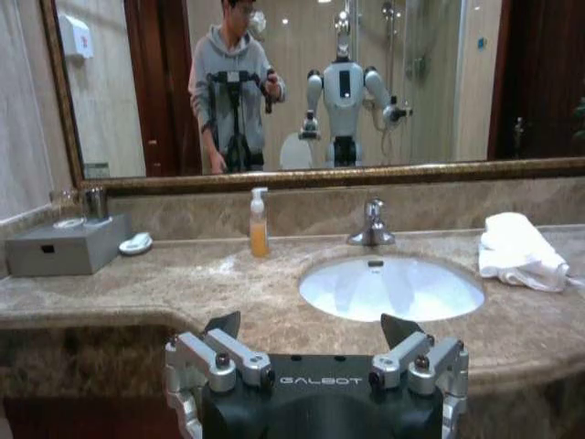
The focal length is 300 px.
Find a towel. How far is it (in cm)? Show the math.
Pixel: (516, 251)
Edges: (518, 284), (531, 223)
Span in the image = sqrt((531 - 518)^2 + (284 - 223)^2) = 62 px
Actual span ≈ 11.7 cm
Depth = focal length * actual span / span in the image = 300 * 11.7 / 62 = 56.6 cm
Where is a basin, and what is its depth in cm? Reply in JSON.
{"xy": [392, 286], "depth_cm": 73.7}
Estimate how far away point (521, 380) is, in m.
0.40
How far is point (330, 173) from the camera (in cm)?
81.1
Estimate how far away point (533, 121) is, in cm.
149.9
